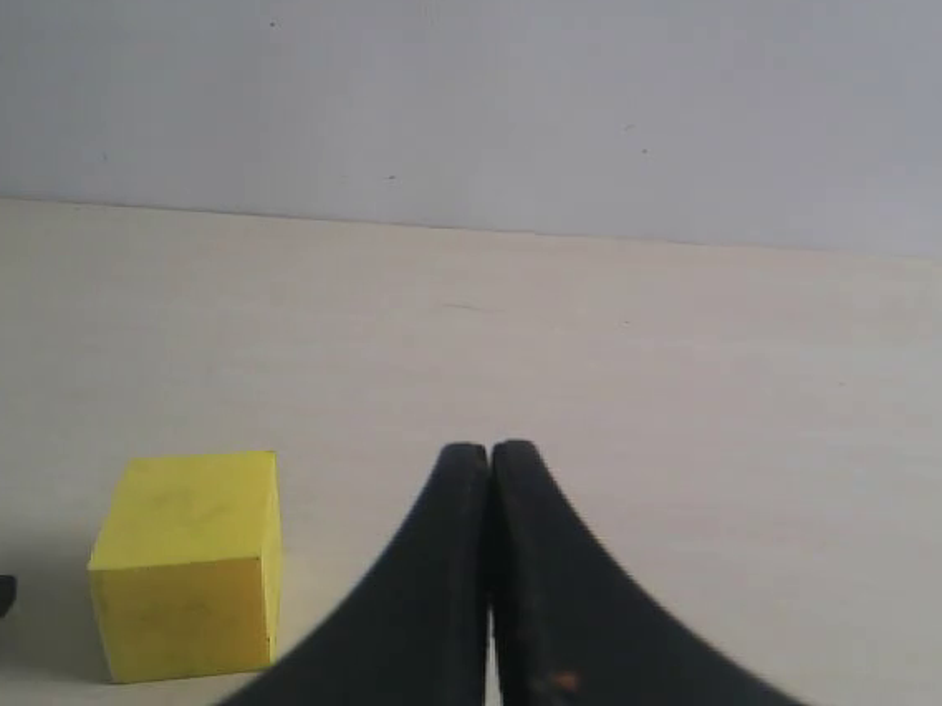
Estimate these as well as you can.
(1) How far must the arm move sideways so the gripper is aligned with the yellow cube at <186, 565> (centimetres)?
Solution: left by 9.9 centimeters
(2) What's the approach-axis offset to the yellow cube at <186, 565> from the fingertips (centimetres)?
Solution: roughly 12.6 centimeters
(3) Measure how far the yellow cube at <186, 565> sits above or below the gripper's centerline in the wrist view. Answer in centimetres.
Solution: down by 11.5 centimeters
